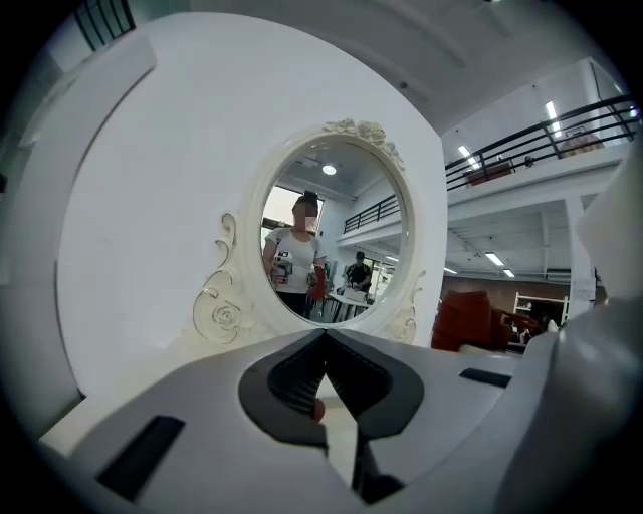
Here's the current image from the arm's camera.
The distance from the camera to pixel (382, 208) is 18.8 in.
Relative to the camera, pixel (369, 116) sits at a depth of 16.7 in.
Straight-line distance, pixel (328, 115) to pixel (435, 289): 28.5 in.
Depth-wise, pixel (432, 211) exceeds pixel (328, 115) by 6.1 in.
